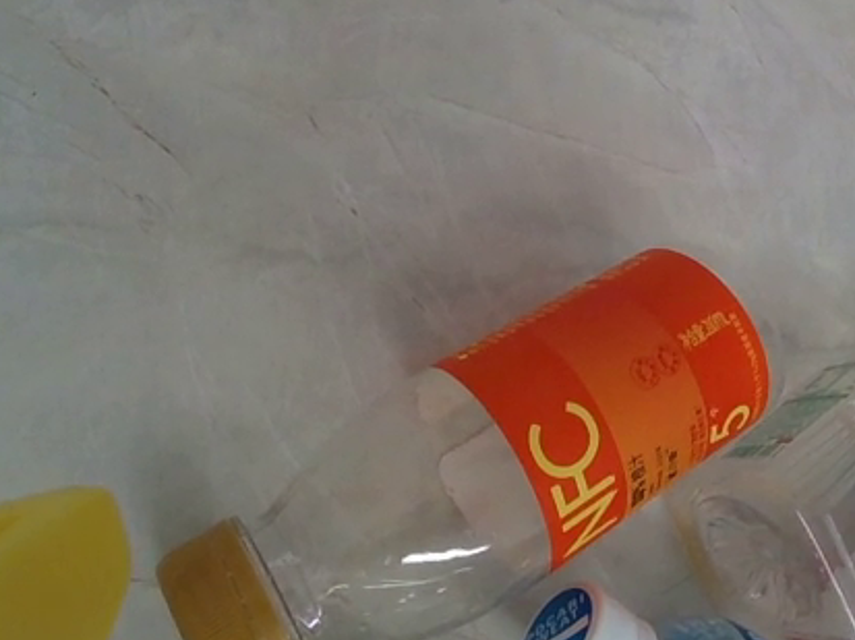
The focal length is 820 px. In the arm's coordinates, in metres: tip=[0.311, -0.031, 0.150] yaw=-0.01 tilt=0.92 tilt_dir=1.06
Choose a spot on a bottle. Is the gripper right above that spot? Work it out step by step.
Bottle: at (487, 469)
Spot straight below the gripper: (244, 511)
Error right in the image ≈ 0.040 m
Error up in the image ≈ 0.009 m
Image right, in the arm's axes = (cos(yaw), sin(yaw)) = (cos(-0.01), sin(-0.01)) = (1.000, -0.010)
Image up, in the arm's axes = (-sin(yaw), cos(yaw)) = (0.010, 1.000)
Move = error right * image right + error up * image up = 0.040 * (1.000, -0.010) + 0.009 * (0.010, 1.000) = (0.040, 0.009) m
New position = tip + move = (0.311, -0.031) + (0.040, 0.009) = (0.351, -0.022) m
Length of the move = sqrt(0.040^2 + 0.009^2) = 0.041 m
Lined up (within 0.02 m)? 0.041 >= 0.02, so no
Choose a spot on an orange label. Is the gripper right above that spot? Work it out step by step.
Orange label: at (626, 380)
Spot straight below the gripper: (244, 511)
Error right in the image ≈ 0.072 m
Error up in the image ≈ 0.030 m
Image right, in the arm's axes = (cos(yaw), sin(yaw)) = (cos(-0.01), sin(-0.01)) = (1.000, -0.010)
Image up, in the arm's axes = (-sin(yaw), cos(yaw)) = (0.010, 1.000)
Move = error right * image right + error up * image up = 0.072 * (1.000, -0.010) + 0.030 * (0.010, 1.000) = (0.072, 0.029) m
New position = tip + move = (0.311, -0.031) + (0.072, 0.029) = (0.383, -0.002) m
Length of the move = sqrt(0.072^2 + 0.029^2) = 0.078 m
Lined up (within 0.02 m)? 0.078 >= 0.02, so no
